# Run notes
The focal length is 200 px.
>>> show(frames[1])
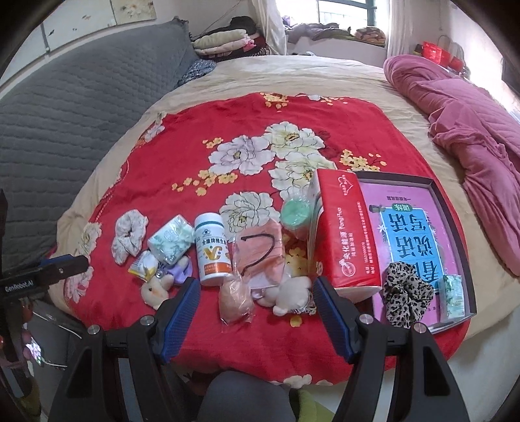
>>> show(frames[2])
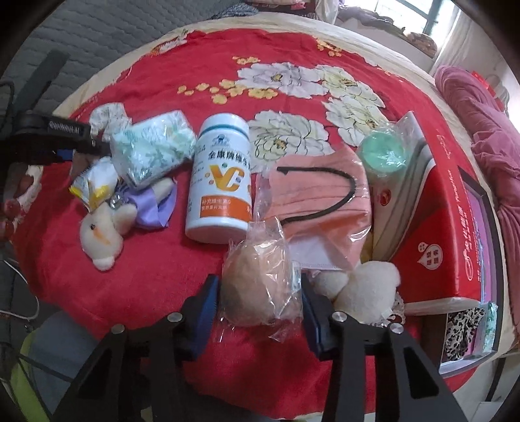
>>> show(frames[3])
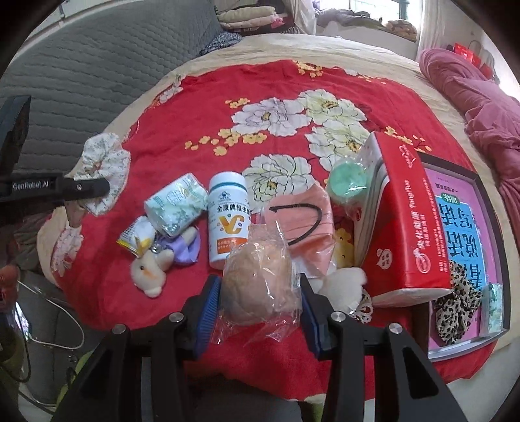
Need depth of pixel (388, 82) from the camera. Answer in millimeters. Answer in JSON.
{"estimate_mm": 411}
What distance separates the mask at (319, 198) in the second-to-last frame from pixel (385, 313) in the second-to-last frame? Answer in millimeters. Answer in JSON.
{"estimate_mm": 87}
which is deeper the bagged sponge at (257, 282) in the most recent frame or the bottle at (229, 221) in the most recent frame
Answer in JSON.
{"estimate": "bottle"}
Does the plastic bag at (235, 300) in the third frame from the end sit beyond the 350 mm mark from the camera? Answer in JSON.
{"estimate": false}
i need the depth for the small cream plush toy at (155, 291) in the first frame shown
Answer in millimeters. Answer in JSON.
{"estimate_mm": 259}
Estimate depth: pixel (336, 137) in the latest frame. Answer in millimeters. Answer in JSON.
{"estimate_mm": 297}
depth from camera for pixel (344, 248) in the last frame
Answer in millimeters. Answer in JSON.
{"estimate_mm": 209}
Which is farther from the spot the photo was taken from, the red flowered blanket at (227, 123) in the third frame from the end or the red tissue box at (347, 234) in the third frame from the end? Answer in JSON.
{"estimate": "red flowered blanket"}
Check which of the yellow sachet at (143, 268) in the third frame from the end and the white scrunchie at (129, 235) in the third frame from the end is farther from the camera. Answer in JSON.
{"estimate": "white scrunchie"}
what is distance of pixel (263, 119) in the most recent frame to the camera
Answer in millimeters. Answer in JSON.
{"estimate_mm": 351}
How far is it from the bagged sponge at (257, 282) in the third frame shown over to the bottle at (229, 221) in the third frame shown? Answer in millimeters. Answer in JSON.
{"estimate_mm": 116}
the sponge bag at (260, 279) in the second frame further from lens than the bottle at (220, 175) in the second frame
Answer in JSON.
{"estimate": false}
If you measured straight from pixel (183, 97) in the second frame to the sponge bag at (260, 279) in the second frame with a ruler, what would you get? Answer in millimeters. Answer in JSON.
{"estimate_mm": 267}
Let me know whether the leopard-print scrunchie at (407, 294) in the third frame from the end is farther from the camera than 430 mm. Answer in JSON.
{"estimate": false}
